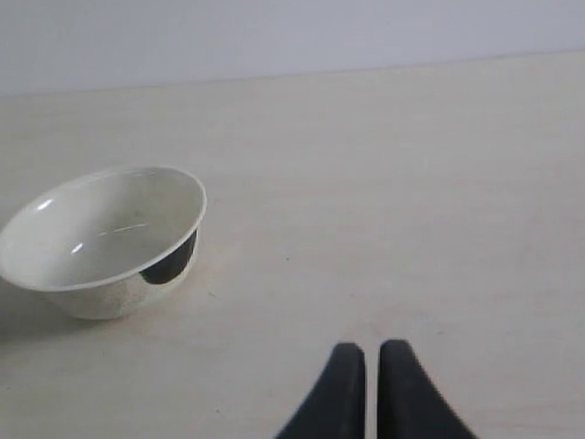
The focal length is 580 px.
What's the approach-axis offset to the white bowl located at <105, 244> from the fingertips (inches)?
approximately 11.1 inches

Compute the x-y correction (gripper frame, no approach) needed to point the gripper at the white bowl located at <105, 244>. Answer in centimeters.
left by 18.5 centimeters; down by 8.1 centimeters

